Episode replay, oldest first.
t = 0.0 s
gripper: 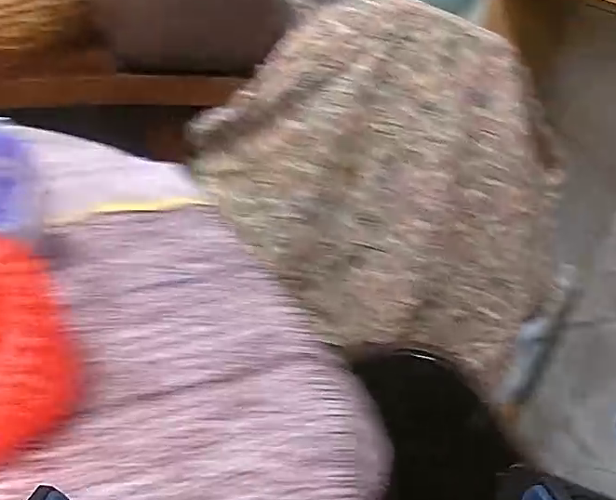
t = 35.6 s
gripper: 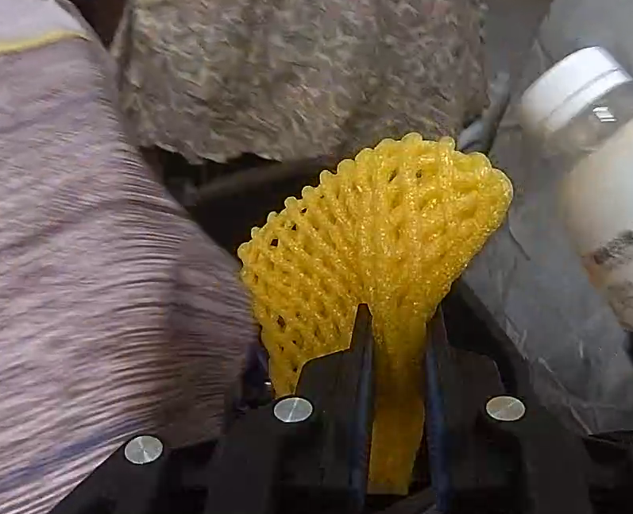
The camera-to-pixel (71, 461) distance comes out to 12.2 cm.
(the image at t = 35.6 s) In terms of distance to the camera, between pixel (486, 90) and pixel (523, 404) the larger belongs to pixel (486, 90).
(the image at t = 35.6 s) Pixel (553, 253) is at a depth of 53.9 cm.
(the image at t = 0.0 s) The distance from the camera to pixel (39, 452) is 19.8 cm.
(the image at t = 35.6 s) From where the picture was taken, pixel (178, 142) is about 71.7 cm away.
